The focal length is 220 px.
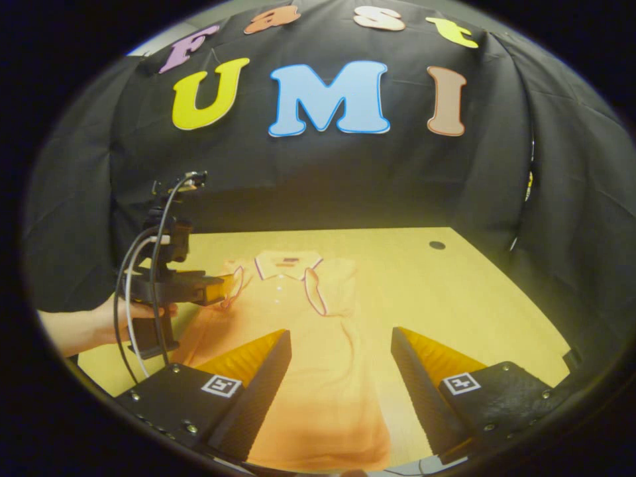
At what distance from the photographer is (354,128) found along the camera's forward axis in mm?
517

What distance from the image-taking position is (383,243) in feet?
1.981

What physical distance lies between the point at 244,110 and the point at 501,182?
0.904 meters

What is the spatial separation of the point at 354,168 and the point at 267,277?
0.418 m

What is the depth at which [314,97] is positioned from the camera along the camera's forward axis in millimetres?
481

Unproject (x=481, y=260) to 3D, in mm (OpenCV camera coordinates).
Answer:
(478, 69, 483)

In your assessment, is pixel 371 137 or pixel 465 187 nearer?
pixel 371 137

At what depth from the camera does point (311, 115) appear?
1.676 feet

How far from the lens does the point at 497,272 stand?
0.418 m

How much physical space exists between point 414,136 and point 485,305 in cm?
55.7

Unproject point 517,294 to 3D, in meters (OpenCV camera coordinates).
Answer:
(0.491, 0.157, 0.330)

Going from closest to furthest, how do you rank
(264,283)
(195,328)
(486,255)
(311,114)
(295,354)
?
(295,354), (195,328), (264,283), (311,114), (486,255)

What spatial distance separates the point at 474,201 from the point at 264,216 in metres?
0.735

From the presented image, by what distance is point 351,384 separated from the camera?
0.234 m

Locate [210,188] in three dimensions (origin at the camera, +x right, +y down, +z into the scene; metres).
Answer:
(-0.361, -0.188, 0.622)

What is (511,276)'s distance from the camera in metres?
0.575

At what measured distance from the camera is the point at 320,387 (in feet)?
0.761

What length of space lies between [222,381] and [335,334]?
0.959ft

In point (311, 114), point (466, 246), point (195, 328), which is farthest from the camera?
point (466, 246)

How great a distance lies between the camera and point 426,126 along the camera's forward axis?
49.5cm

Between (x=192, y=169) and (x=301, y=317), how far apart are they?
62.9cm

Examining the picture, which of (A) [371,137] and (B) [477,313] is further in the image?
(A) [371,137]

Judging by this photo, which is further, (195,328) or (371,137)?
(371,137)
